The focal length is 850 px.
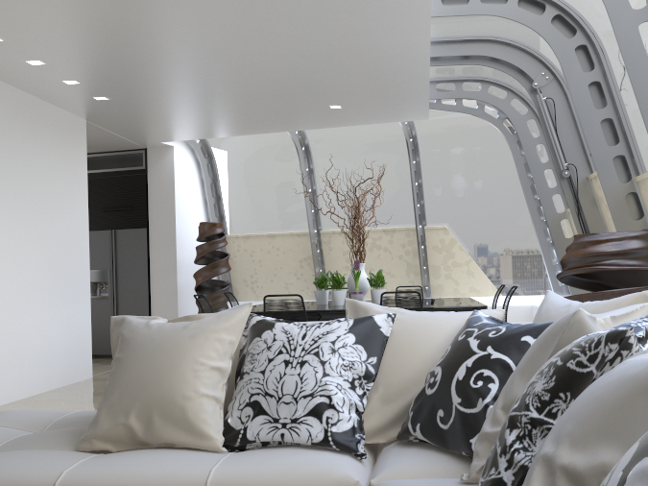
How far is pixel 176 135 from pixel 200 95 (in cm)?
242

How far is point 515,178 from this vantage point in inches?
440

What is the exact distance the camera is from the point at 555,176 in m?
9.43

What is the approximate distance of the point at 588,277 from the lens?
4504mm

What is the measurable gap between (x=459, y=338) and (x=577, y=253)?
5.35ft

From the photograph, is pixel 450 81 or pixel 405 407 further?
pixel 450 81

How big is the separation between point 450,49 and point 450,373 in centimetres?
588

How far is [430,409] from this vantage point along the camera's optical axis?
265cm

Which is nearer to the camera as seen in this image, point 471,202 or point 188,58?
point 188,58

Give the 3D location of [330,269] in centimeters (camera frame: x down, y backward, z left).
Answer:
(38, -1234, -10)

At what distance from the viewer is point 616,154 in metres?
6.38

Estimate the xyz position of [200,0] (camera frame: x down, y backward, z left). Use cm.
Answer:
(-160, -575, 82)

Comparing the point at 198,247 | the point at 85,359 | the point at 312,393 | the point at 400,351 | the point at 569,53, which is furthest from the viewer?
the point at 198,247

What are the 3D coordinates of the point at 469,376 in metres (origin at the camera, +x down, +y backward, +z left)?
(0.40, -2.56, -0.44)

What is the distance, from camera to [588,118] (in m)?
6.41

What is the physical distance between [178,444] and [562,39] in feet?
15.9

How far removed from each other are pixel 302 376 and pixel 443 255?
907cm

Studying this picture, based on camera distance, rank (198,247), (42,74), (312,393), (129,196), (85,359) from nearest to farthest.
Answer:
(312,393) < (42,74) < (85,359) < (198,247) < (129,196)

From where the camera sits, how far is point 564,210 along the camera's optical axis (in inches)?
371

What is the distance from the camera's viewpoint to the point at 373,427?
2.88 meters

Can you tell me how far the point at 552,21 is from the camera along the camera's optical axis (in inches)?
258

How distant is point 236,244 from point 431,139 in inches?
132

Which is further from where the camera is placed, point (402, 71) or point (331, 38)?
point (402, 71)
